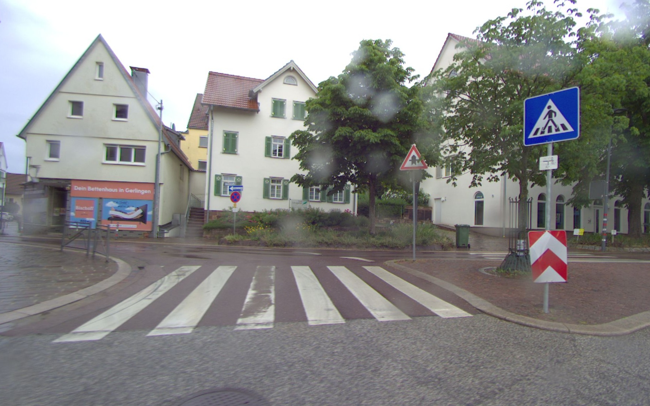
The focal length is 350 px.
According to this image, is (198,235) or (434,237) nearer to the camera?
(434,237)

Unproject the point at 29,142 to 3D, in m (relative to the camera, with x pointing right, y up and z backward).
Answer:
(-17.47, 3.45, -21.28)

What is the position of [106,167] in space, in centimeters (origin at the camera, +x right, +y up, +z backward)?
(-1315, 206, -2160)

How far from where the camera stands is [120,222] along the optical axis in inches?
854

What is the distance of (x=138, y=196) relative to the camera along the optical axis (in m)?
21.8

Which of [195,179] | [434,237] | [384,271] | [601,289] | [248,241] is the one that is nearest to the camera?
[601,289]

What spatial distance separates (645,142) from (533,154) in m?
12.0

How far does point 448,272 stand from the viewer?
8523 millimetres

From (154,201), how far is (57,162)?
616 centimetres

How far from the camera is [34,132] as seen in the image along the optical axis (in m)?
21.3

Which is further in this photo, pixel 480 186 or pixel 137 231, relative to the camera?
pixel 480 186

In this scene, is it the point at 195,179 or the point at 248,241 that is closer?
the point at 248,241

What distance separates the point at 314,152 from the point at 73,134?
51.5ft

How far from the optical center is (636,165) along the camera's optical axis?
736 inches

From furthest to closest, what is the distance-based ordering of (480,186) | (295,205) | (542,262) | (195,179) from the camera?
(195,179), (480,186), (295,205), (542,262)

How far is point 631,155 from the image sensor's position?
18.0 metres

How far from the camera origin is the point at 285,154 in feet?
78.7

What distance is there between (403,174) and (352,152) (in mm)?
4295

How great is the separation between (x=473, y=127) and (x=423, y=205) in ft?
66.2

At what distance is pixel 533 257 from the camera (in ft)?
17.5

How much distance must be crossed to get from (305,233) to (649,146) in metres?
17.1

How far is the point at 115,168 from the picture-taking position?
21662 millimetres

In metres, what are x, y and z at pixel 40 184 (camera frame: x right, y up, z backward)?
(-19.41, 1.18, -24.47)
